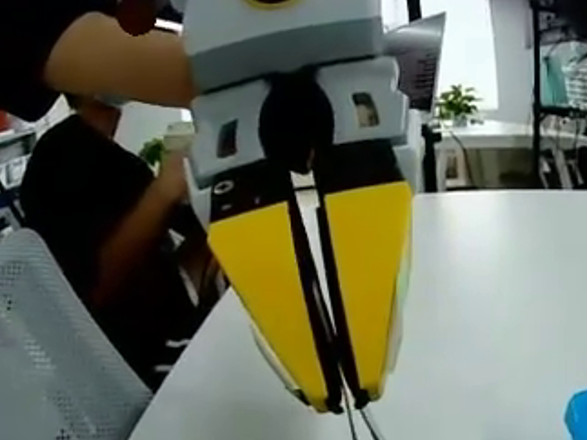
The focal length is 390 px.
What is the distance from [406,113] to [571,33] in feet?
6.12

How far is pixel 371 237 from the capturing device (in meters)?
0.08

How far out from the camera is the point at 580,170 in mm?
1835

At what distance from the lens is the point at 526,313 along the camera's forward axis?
24.1 centimetres

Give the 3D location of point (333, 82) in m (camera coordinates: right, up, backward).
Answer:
(0.012, 0.052, -0.138)

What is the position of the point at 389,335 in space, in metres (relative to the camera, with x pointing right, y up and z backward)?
(0.018, -0.021, -0.067)

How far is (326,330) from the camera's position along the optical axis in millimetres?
74

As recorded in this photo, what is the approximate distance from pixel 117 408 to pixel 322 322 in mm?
230

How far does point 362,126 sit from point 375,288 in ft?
0.19

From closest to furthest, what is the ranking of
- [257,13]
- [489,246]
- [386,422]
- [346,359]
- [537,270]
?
[346,359] → [257,13] → [386,422] → [537,270] → [489,246]

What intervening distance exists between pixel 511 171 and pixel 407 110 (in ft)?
9.23

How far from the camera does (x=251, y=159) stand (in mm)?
112

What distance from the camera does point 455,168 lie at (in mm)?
3440

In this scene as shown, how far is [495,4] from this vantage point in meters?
3.50

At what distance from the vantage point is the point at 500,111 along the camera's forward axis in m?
3.77

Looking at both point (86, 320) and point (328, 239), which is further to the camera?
point (86, 320)

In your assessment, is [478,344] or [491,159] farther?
[491,159]

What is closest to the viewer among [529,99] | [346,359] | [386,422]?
[346,359]

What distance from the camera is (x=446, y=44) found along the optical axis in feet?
12.37

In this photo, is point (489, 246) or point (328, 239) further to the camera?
point (489, 246)

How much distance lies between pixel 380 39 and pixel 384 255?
10.6 centimetres

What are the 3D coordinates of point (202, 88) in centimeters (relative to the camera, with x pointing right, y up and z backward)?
(-4.0, 5.6, -15.3)

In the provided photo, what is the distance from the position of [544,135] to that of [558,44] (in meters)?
0.56
